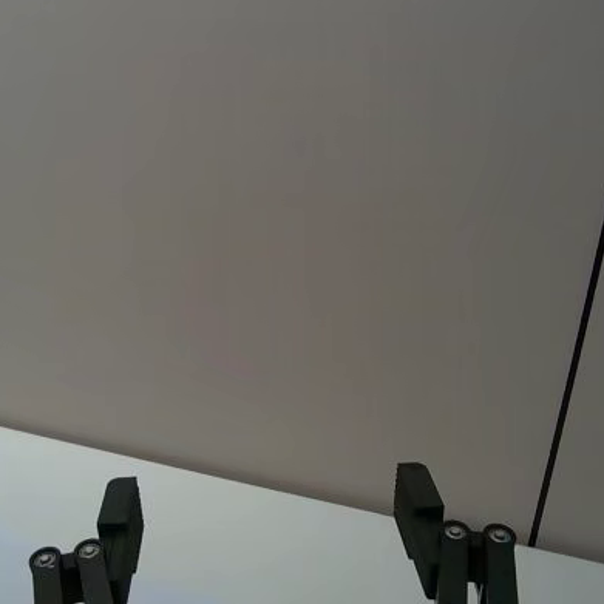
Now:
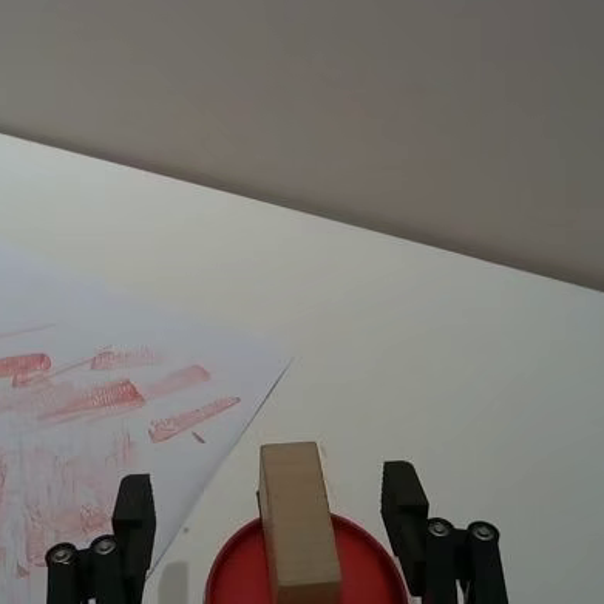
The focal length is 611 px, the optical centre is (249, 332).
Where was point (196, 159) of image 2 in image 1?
[156, 444]
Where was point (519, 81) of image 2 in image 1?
[380, 394]
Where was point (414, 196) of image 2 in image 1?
[323, 469]
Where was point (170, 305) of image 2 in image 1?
[142, 573]
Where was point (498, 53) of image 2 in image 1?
[363, 377]
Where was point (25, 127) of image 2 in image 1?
[14, 421]
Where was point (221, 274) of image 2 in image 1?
[181, 542]
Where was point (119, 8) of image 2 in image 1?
[98, 343]
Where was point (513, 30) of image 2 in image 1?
[370, 364]
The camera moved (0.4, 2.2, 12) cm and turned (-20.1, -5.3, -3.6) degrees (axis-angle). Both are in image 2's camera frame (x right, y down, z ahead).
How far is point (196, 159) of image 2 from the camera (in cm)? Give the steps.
Match in image 1: (156, 444)
Lens distortion: small
Corrected for the turn = (156, 444) rotated by (20.1, 5.3, 3.6) degrees = (214, 223)
Shift in y = 223 − 159 = 64 px
Pixels from centre = 223 − 332 = -109 px
Depth = (focal length × move down − pixels from centre × move ahead) ÷ shift = (611 × 2.2 − (-109) × 12) ÷ 64 = (1344.2 − (-1308)) ÷ 64 = 2652.2 ÷ 64 = 41.4 cm
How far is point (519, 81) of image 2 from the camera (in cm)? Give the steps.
Match in image 1: (380, 394)
Lens distortion: small
Corrected for the turn = (380, 394) rotated by (20.1, 5.3, 3.6) degrees = (448, 186)
Shift in y = 186 − 81 = 105 px
Pixels from centre = 186 − 332 = -146 px
Depth = (focal length × move down − pixels from centre × move ahead) ÷ shift = (611 × 2.2 − (-146) × 12) ÷ 105 = (1344.2 − (-1752)) ÷ 105 = 3096.2 ÷ 105 = 29.5 cm
